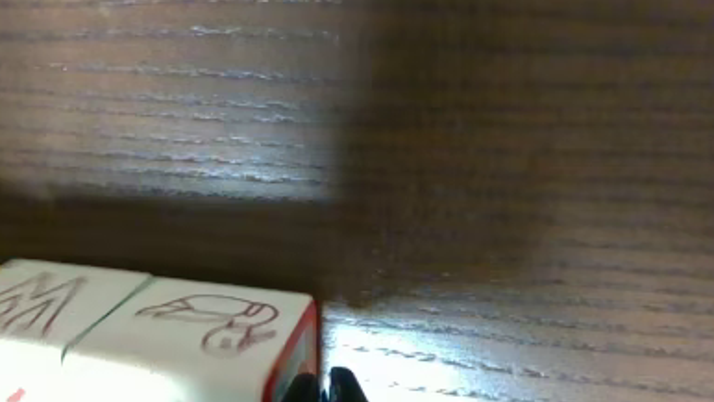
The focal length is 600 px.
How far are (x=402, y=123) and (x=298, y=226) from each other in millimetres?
26

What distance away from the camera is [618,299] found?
4.19 inches

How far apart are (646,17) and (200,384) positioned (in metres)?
0.086

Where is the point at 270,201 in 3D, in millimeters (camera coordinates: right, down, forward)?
(-16, 0, 109)

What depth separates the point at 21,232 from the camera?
11.6 cm

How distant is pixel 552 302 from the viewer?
0.354ft

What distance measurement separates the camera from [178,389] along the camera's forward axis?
0.263ft

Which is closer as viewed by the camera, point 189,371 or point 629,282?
point 189,371

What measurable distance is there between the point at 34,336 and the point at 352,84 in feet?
0.211

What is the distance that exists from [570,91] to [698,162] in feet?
0.076

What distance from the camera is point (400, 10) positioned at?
10.0 centimetres

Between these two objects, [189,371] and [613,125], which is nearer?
[189,371]

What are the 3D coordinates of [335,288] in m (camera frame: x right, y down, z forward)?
(-0.004, 0.016, 0.112)

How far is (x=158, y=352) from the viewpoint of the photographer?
3.28 inches

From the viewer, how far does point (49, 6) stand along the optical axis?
0.106 meters

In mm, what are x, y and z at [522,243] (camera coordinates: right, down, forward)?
(28, 7, 106)

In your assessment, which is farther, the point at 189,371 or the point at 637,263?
the point at 637,263

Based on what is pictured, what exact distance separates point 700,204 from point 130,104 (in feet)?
0.327

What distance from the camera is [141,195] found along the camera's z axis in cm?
11.2

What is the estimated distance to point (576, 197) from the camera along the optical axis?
0.340 feet
